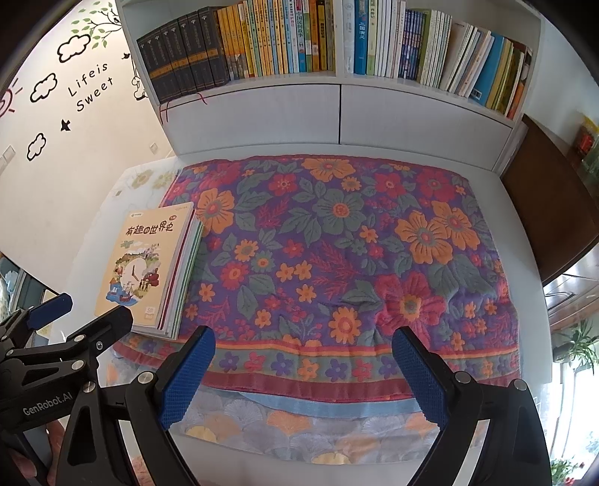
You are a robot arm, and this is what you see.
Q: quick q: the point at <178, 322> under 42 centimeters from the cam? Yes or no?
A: yes
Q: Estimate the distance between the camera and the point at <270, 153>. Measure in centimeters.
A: The distance between the lens and the point at <270, 153> is 53.6 centimeters.
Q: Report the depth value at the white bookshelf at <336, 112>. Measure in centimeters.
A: The white bookshelf at <336, 112> appears at a camera distance of 46.3 centimeters.
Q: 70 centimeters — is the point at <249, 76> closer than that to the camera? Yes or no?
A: yes
